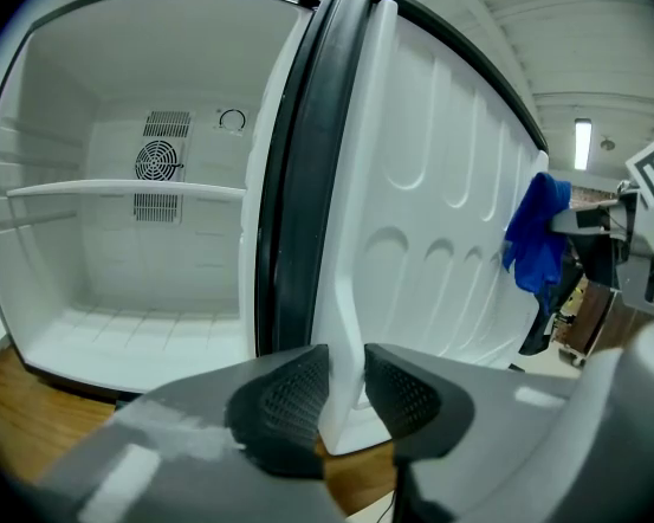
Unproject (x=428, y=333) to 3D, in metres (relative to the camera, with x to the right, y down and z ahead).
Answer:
(0.112, 0.081, 0.173)

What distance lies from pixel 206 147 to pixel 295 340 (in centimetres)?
34.2

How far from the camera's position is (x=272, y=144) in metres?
0.090

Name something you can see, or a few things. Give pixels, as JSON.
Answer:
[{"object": "cloth", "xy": [537, 244]}]

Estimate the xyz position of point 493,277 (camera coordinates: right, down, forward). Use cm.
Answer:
(22.6, 2.4, 18.5)

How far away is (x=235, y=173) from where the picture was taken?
0.283m

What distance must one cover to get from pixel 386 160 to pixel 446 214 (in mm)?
75

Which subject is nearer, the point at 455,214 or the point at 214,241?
the point at 455,214

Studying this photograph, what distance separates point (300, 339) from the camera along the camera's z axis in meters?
0.123

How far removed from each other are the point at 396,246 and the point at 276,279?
0.292 ft

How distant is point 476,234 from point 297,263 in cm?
18.2

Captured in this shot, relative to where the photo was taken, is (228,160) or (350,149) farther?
(228,160)

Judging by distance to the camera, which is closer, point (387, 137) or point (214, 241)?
point (387, 137)

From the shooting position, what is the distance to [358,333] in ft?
0.282

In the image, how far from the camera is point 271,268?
0.357ft

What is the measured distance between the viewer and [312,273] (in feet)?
0.365

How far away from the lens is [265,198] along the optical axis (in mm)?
99

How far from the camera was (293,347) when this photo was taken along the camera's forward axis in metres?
0.123
